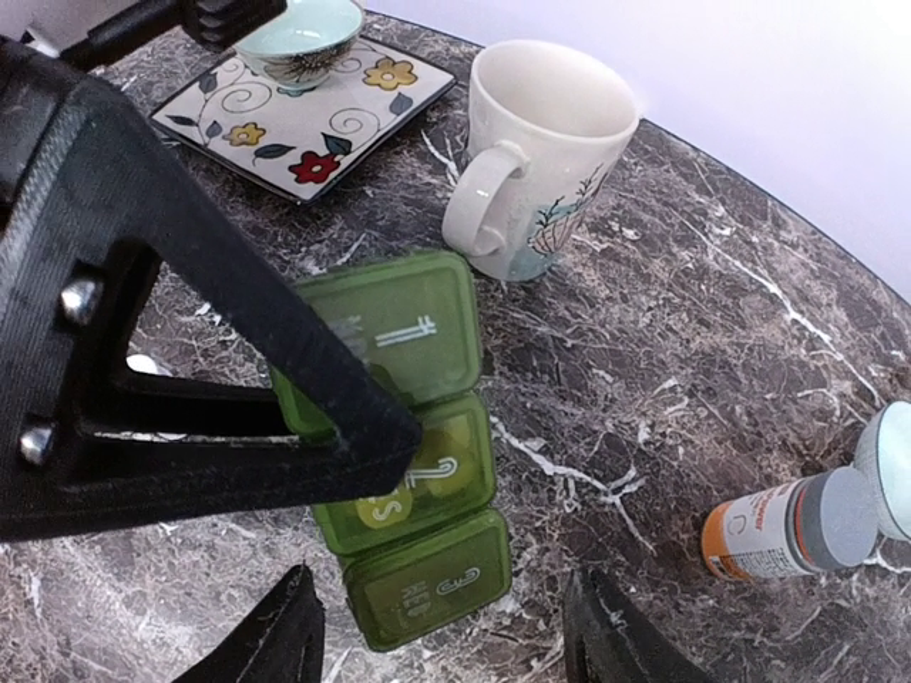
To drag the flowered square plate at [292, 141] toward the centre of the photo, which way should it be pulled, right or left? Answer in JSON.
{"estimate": "right"}
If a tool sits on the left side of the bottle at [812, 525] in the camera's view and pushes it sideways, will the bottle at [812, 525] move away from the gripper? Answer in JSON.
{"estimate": "yes"}
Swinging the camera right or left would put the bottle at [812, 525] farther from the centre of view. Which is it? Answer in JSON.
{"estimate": "left"}
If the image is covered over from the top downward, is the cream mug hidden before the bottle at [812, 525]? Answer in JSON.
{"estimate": "yes"}
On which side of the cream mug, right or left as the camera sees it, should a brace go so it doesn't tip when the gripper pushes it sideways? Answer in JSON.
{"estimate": "right"}
